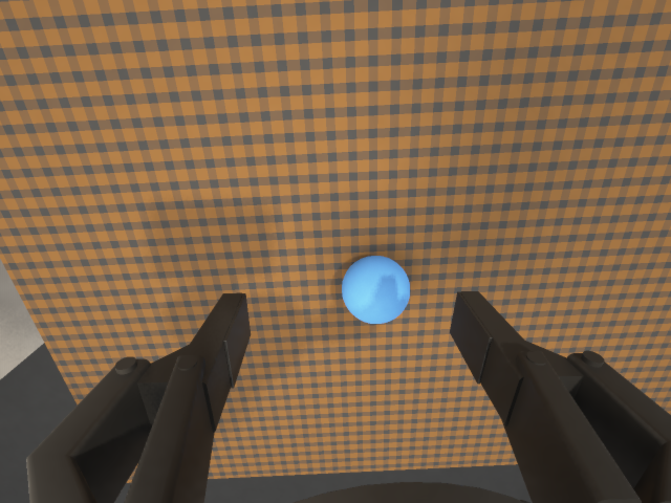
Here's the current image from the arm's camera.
[request] pixel column 409, row 357 further from lens than the ball at pixel column 375, row 289
(yes/no)
[reply] yes
[request] Pixel column 48, row 405 is how far from the camera? Answer in centimetres. Tell me briefly.
[reply] Maybe 150.2 cm.
[request] How much is the distance from the ball at pixel column 375, row 289 to pixel column 334, row 149? Answer in centimetres. Tell me briefly.
[reply] Close to 8.5 cm.
[request] Is pixel column 389, row 371 located more distant from the camera compared to pixel column 334, row 149? (yes/no)
[reply] yes
[request] Find the distance between pixel column 524, row 49 and pixel column 256, row 214. Answer in centimetres. Tell me briefly.
[reply] Just about 17.5 cm.
[request] Based on this photo, what's the distance between pixel column 389, row 371 and pixel column 89, row 12? Answer in centimetres. Answer in a sentence.
[reply] The distance is about 29.0 cm.
